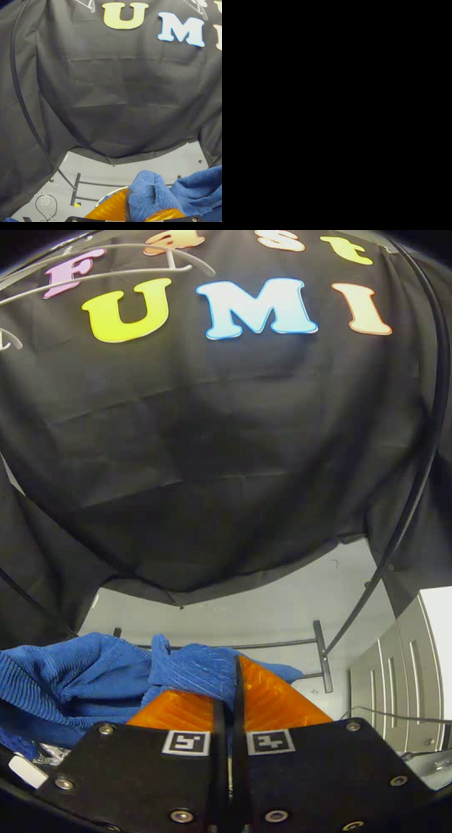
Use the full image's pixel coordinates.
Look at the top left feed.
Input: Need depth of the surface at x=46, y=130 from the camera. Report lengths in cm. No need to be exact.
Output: Looks like 96 centimetres.
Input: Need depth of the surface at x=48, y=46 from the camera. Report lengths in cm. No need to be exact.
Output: Looks like 78 centimetres.
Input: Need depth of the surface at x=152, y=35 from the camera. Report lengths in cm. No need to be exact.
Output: Looks like 73 centimetres.
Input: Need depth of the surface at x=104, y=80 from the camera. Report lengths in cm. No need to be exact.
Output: Looks like 89 centimetres.
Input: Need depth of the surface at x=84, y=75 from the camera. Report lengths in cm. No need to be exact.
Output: Looks like 88 centimetres.
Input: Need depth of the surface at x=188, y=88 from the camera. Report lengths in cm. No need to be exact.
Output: Looks like 84 centimetres.
